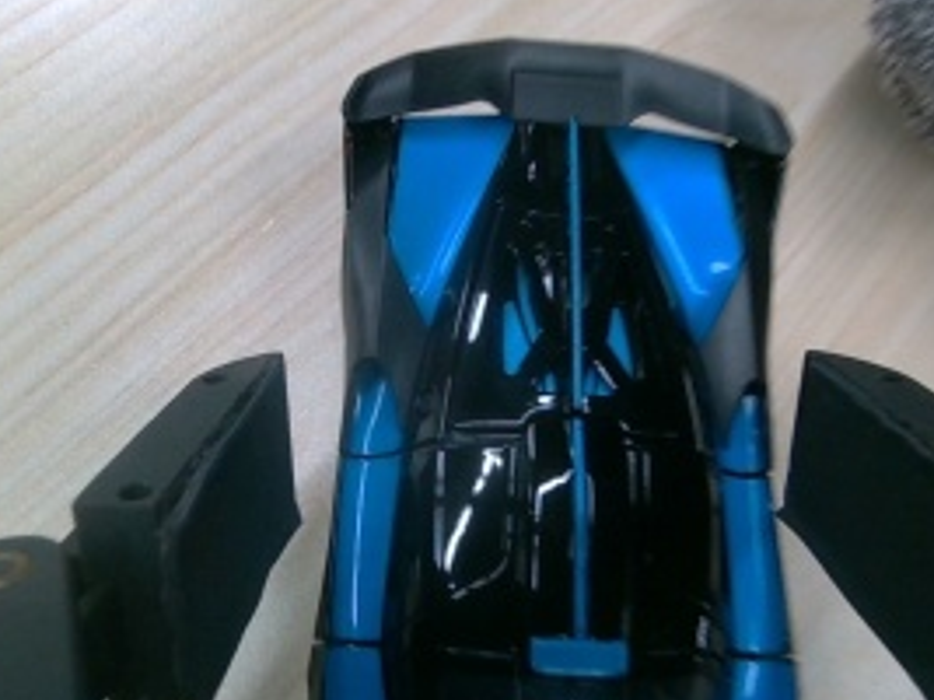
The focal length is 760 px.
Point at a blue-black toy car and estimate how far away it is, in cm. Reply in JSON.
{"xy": [554, 638], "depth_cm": 9.2}
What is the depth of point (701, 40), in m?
0.16
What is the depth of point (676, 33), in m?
0.16
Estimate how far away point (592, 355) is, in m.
0.11
